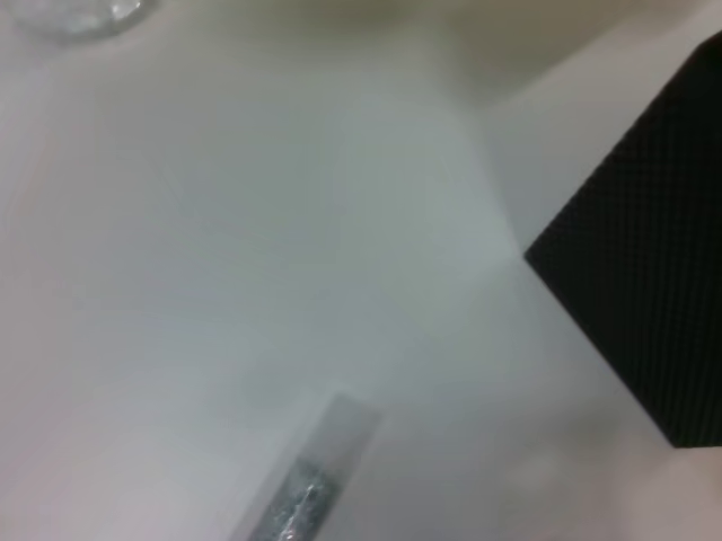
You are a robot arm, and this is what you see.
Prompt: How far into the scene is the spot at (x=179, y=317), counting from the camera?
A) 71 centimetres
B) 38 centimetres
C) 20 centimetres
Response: C

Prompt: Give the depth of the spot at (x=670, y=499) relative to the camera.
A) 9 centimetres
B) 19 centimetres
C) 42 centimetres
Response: B

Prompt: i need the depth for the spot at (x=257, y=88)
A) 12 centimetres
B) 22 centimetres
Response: B

